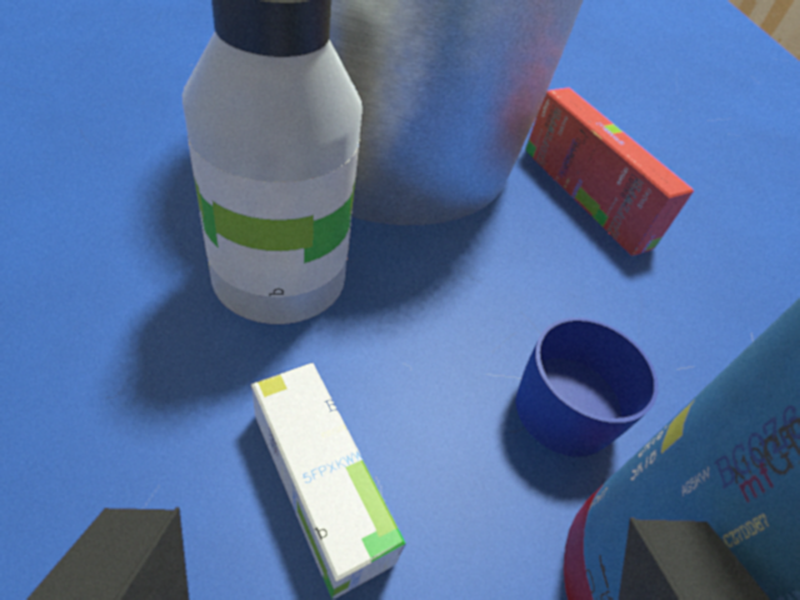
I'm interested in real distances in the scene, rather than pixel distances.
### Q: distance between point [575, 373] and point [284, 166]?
roughly 12.2 cm

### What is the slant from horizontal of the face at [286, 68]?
roughly 59°

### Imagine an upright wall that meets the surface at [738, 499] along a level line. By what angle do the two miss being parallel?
roughly 0°

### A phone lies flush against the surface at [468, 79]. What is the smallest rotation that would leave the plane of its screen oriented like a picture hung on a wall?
roughly 2°

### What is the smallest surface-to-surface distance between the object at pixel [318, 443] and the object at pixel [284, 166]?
roughly 3.1 cm

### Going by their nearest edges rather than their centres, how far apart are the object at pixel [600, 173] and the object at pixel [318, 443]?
roughly 16.2 cm

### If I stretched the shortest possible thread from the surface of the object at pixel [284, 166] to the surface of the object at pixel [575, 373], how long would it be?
roughly 7.3 cm

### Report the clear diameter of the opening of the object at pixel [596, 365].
roughly 3.7 cm

